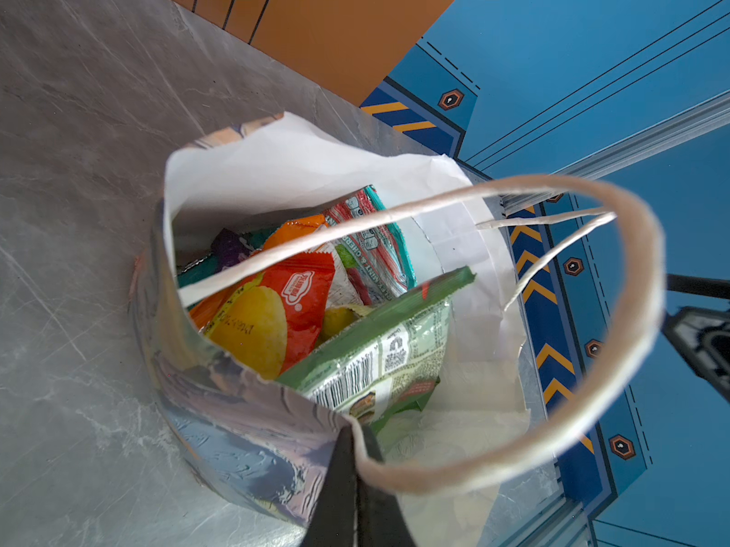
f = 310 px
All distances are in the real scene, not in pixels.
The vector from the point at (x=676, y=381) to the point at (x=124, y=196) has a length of 40 in.
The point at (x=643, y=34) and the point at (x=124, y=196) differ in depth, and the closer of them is the point at (x=124, y=196).
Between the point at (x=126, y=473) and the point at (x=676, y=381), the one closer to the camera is the point at (x=126, y=473).
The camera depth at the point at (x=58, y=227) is 10 in.
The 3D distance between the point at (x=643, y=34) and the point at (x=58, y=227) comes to 33 in.
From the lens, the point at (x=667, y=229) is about 28 in away.
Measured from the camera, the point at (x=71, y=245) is 10 in away.
